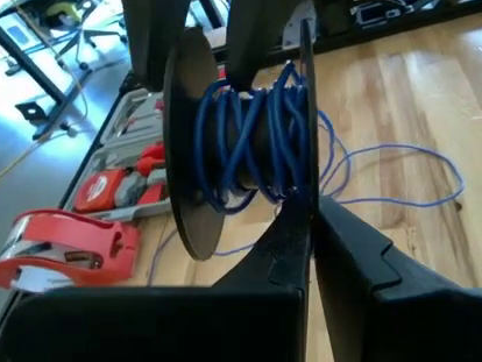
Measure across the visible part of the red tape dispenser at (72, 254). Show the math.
Physical size: about 12.4 cm
Edge pixels: (4, 245), (134, 263)
Size in pixels = sqrt((134 - 4)^2 + (263 - 245)^2) = 131 px
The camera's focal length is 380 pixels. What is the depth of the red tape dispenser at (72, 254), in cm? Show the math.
Distance = focal length * physical size / size in pixels = 380 * 12.4 / 131 = 36.0 cm
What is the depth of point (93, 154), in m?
0.547
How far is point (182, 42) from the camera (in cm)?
12.0
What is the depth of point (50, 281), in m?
0.405
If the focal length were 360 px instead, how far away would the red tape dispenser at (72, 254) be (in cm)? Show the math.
Distance = focal length * physical size / size in pixels = 360 * 12.4 / 131 = 34.1 cm
